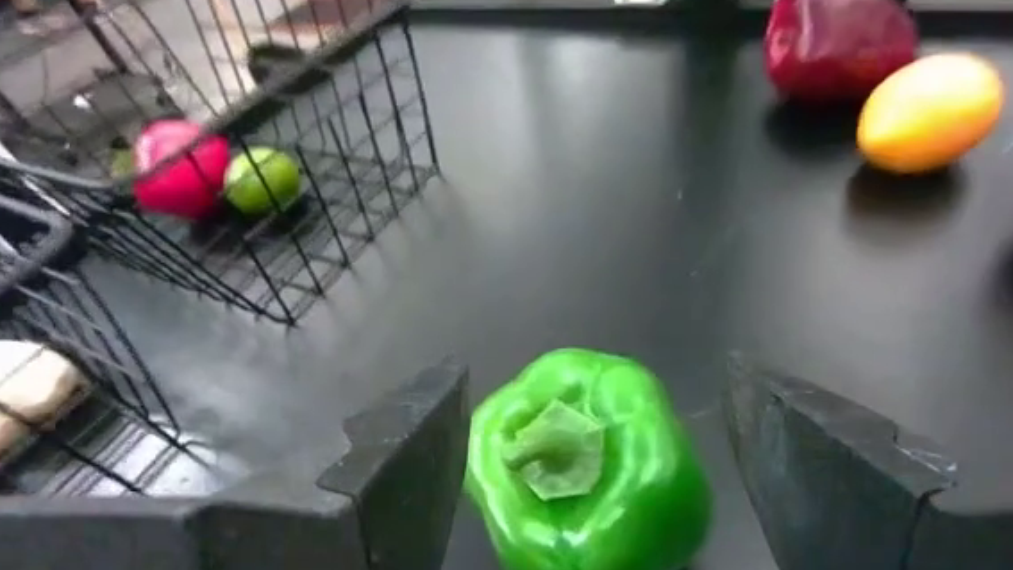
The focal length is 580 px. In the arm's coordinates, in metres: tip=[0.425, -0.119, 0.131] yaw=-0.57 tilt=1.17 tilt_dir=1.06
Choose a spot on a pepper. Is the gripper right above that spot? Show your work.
Pepper: pixel (586, 469)
Going straight down, the gripper lands at: (616, 523)
Offset right in the image ≈ -0.007 m
Offset up in the image ≈ 0.015 m
Image right, in the arm's axes = (cos(yaw), sin(yaw)) = (cos(-0.57), sin(-0.57)) = (0.842, -0.540)
Image up, in the arm's axes = (-sin(yaw), cos(yaw)) = (0.540, 0.842)
Move = offset right · image right + offset up · image up = -0.007 · (0.842, -0.540) + 0.015 · (0.540, 0.842) = (0.002, 0.016) m
Target = tip + move = (0.425, -0.119) + (0.002, 0.016) = (0.427, -0.103) m
Length of the move = √(0.002² + 0.016²) = 0.016 m
Lined up (within 0.02 m)? 0.016 < 0.02, so yes
